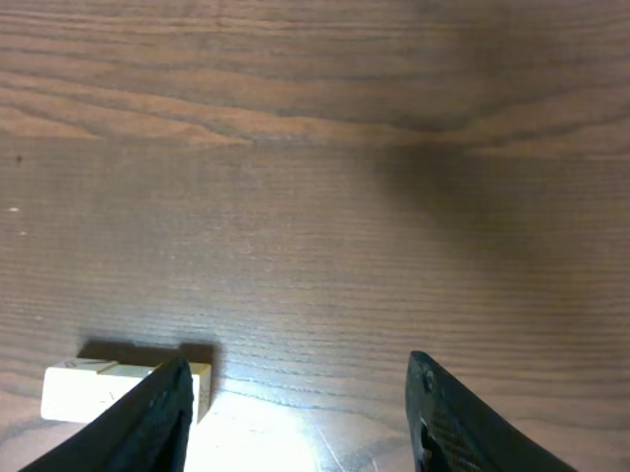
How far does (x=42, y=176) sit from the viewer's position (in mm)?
280

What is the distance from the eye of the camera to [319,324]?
0.270 m

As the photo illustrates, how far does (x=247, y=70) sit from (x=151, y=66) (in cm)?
6.7

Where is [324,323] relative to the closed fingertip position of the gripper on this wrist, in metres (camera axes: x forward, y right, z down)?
(0.175, 0.011, 0.021)

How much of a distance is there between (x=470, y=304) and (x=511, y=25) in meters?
0.187

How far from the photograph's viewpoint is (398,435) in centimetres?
26.3

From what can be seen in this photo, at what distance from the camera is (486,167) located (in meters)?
0.279

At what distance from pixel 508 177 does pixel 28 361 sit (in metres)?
0.334

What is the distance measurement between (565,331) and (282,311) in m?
0.174

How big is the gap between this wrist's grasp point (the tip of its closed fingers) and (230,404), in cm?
19.1

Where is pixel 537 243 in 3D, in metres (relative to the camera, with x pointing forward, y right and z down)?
(0.274, 0.139, 0.005)

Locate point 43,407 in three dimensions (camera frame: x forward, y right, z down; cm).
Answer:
(23.6, -15.7, 9.9)

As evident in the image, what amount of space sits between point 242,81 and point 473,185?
16.7 cm

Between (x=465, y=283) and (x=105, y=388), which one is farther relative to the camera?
(x=465, y=283)

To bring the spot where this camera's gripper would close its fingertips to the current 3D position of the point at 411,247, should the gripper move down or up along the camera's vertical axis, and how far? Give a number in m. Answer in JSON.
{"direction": "up", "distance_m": 0.027}

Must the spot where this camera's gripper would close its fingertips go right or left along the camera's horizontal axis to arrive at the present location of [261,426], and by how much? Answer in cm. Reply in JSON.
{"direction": "left", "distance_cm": 2.8}

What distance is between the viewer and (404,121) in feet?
0.926

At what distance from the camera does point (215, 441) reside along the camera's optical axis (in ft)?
0.864

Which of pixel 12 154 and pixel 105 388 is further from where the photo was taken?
pixel 12 154

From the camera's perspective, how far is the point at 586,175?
0.278 m

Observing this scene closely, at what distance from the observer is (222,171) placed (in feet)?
0.917

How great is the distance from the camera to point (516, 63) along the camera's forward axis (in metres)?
0.286

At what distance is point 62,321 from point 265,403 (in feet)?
0.472

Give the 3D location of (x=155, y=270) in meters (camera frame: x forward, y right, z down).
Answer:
(0.273, -0.105, 0.023)
